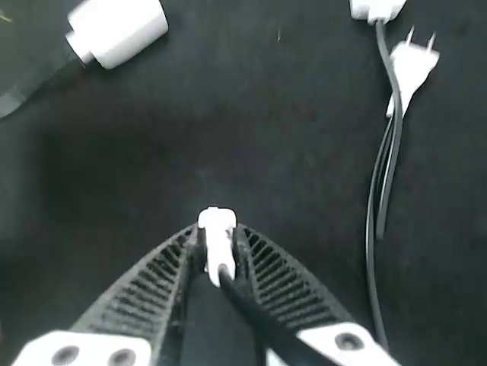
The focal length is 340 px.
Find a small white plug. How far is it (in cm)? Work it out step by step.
Position in the image: (415, 60)
Endpoints: (391, 56), (426, 78)
Size in the image = √((426 - 391)² + (78 - 56)²) = 41 px
Physical size ≈ 2.2 cm
Depth = focal length · physical size / size in the image = 340 · 2.2 / 41 = 18.2 cm
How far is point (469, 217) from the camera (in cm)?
17.9
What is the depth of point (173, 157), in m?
0.191
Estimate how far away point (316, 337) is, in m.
0.076
